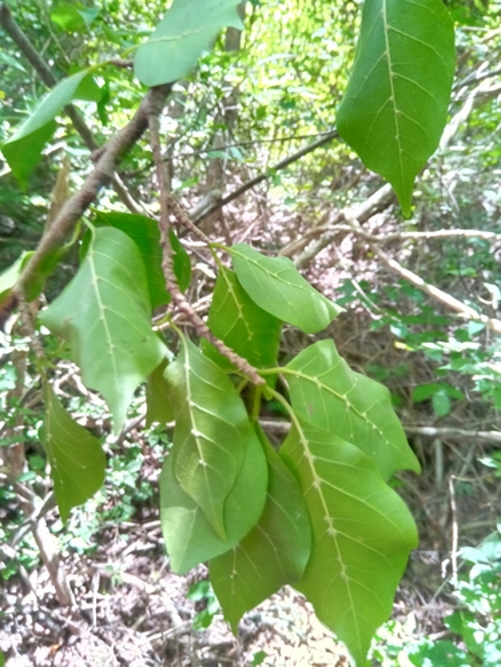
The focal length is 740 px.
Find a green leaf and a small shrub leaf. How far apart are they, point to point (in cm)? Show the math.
Green leaf: at (110, 320), depth ~ 36.9 cm
Small shrub leaf: at (206, 431), depth ~ 40.6 cm
Difference in the image plane ~ 7.6 cm
Depth difference = 40.6 - 36.9 = 3.7 cm
Straight-line distance = sqrt(difference in the image plane**2 + depth difference**2) = sqrt(7.6**2 + 3.7**2) = 8.5 cm
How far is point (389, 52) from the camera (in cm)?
37.2
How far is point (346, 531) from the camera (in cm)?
41.1
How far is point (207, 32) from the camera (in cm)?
37.3
